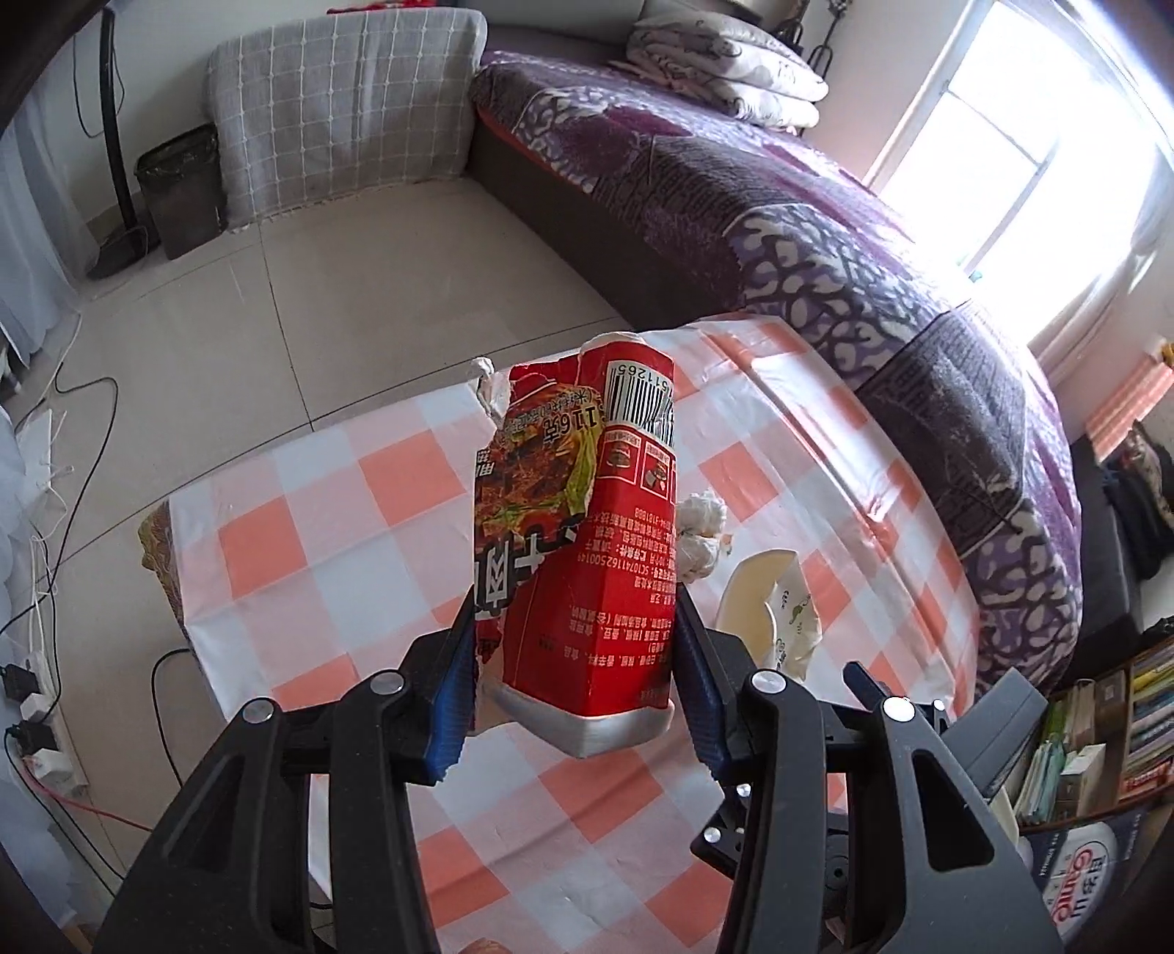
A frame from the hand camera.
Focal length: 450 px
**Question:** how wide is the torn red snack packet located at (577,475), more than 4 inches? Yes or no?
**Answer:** No

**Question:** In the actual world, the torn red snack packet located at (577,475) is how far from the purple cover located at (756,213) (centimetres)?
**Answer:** 63.9 centimetres

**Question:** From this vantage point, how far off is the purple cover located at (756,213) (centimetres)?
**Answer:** 53.2 centimetres

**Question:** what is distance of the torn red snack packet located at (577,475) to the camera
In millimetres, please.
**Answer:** 96 millimetres

